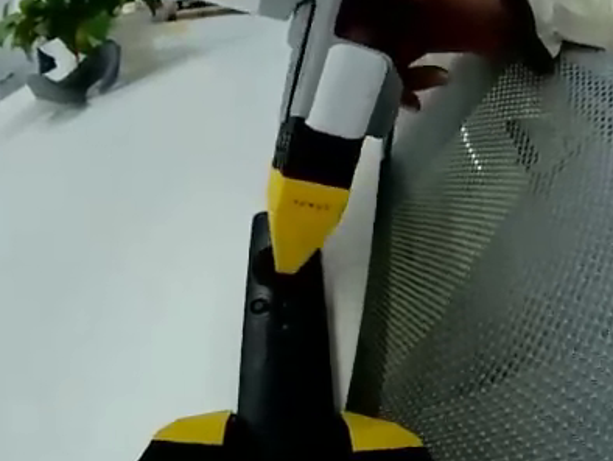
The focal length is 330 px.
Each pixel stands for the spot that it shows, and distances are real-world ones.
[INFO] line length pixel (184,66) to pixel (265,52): 15 cm
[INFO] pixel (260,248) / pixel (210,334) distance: 5 cm
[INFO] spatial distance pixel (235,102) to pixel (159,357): 30 cm
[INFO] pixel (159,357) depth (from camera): 14 cm
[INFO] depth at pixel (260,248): 16 cm
